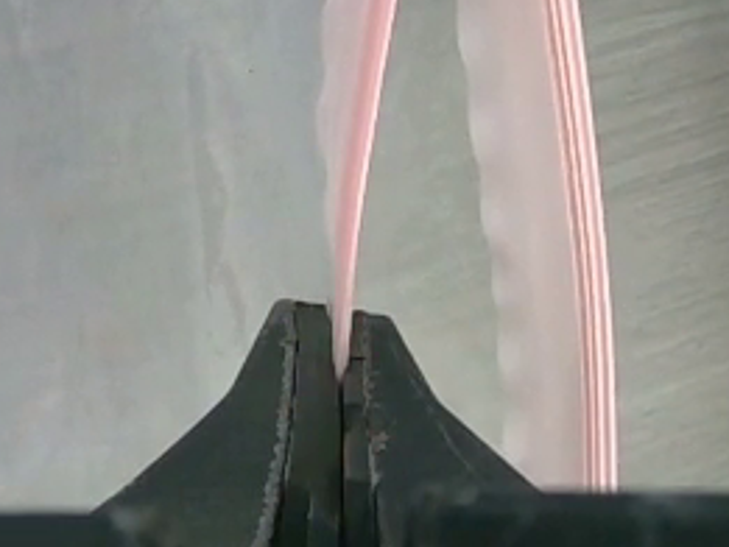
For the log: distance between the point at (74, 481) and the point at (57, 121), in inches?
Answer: They're about 4.6 inches apart.
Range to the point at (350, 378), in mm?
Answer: Roughly 119 millimetres from the viewpoint.
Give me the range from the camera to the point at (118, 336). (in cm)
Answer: I'd estimate 36.2 centimetres.
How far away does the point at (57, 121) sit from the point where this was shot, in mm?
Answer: That's 346 millimetres.
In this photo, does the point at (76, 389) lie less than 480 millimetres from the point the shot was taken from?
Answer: Yes.
